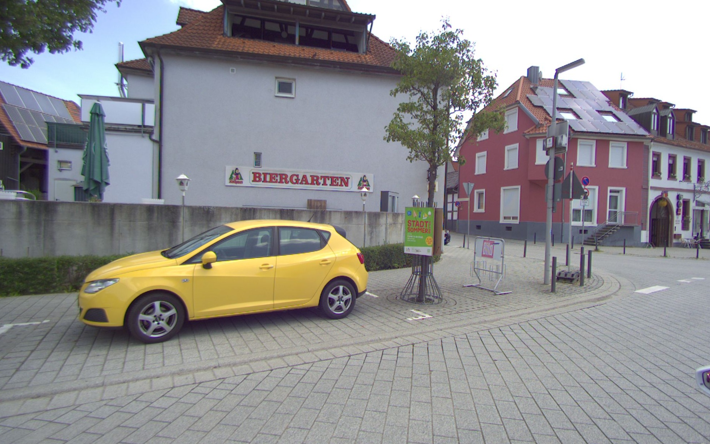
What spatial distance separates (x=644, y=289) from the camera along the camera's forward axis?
28.2 ft

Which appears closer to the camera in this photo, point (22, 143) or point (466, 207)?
point (22, 143)

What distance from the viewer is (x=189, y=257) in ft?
15.3

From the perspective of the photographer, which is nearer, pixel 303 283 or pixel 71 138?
pixel 303 283

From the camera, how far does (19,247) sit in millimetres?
7164

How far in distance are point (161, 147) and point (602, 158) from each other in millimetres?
28616

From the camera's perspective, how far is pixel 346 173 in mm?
15388

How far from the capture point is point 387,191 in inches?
511

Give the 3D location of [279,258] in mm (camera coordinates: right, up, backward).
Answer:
(-1056, -494, -5162)

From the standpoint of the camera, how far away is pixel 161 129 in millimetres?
14133

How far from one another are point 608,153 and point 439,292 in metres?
26.8

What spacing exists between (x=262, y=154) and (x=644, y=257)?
56.0 ft

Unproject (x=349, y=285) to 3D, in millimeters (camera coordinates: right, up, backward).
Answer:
(-87, -941, -5679)

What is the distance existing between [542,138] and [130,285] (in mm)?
9311

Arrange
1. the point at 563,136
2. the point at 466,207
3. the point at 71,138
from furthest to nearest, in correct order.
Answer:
the point at 466,207
the point at 71,138
the point at 563,136

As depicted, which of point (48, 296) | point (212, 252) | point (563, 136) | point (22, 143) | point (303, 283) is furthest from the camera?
point (22, 143)

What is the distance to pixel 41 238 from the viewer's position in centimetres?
729

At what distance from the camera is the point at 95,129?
9.63 metres

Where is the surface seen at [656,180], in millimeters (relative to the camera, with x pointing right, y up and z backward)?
(23515, 3108, -28429)

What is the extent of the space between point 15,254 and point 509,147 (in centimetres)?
2982

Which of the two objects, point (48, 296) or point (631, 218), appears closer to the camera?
point (48, 296)

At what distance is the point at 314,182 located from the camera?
1517 cm

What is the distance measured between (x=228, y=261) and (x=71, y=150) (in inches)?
736
